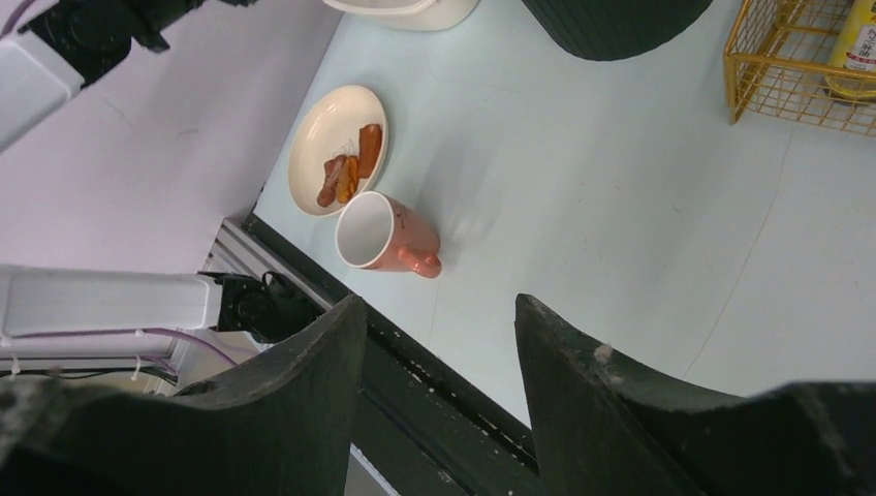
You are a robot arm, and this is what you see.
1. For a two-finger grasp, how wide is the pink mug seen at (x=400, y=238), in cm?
7.2 cm.
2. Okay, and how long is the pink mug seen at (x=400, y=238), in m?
0.116 m.
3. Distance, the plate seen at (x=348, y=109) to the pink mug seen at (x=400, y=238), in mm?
305 mm.
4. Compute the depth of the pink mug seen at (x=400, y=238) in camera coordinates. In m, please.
0.447 m.
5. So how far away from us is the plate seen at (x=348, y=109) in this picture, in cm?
65.8 cm.
